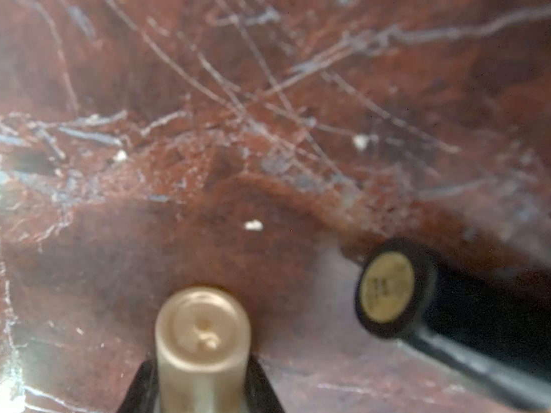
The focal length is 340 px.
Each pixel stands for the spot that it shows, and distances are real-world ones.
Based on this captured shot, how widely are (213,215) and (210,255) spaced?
0.034 ft

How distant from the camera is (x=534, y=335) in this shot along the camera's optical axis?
0.221 feet

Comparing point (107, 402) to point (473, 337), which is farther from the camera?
point (107, 402)

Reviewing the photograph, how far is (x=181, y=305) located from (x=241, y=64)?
0.169 feet

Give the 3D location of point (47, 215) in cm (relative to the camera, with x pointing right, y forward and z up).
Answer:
(-5.2, 6.9, -0.2)

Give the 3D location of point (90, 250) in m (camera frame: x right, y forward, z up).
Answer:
(-0.044, 0.074, -0.010)

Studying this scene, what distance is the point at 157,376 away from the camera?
0.081 meters

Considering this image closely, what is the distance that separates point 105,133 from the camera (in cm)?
5.9

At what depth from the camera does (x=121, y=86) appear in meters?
0.055

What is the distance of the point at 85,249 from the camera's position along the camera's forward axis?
74 millimetres

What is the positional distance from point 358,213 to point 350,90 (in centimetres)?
2.3

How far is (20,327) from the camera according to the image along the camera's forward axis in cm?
8.9

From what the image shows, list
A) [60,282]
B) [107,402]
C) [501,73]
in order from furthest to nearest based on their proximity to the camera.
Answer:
1. [107,402]
2. [60,282]
3. [501,73]

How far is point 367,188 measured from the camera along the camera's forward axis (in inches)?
2.71

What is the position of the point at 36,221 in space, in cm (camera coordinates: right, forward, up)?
(-5.6, 6.9, -0.4)

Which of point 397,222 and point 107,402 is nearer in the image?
point 397,222

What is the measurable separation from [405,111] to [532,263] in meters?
0.041

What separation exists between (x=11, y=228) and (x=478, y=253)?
0.102 m

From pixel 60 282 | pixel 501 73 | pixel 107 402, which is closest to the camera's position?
pixel 501 73

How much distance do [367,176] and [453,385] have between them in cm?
6.4

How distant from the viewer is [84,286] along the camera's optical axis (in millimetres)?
81

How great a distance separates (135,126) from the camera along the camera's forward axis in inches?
2.33

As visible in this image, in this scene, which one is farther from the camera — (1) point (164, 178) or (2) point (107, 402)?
(2) point (107, 402)
